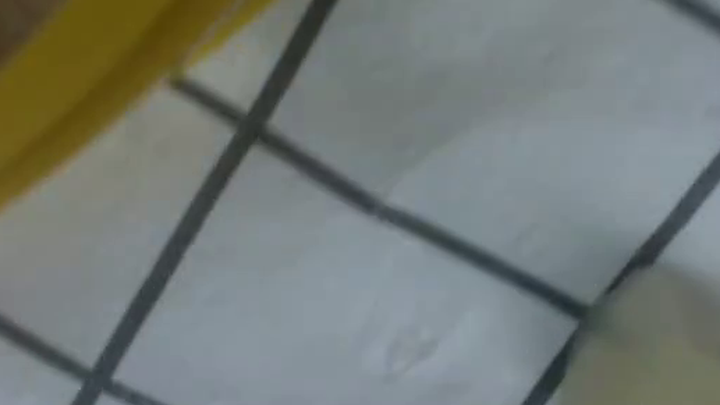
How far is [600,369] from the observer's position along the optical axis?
0.15m

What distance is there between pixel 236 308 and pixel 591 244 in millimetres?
45

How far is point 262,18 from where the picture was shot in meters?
0.15

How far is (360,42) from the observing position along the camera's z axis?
146mm

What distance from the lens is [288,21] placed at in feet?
0.48

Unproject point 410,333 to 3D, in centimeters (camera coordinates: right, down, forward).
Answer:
(0.6, 1.6, 15.6)

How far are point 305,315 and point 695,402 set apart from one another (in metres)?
0.05

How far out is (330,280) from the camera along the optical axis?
0.16m

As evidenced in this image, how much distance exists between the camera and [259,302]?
158 mm

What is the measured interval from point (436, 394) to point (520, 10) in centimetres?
4.9

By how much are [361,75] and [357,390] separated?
0.133 ft

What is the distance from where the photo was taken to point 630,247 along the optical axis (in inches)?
5.84

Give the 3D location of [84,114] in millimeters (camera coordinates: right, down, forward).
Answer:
(-19, -6, 86)

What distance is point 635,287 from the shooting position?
149 mm

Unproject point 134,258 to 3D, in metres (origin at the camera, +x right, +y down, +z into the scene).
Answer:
(-0.028, 0.007, 0.159)

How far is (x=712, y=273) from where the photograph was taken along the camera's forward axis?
148 millimetres

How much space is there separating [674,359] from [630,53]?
0.04 meters

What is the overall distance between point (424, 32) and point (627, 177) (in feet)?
0.10
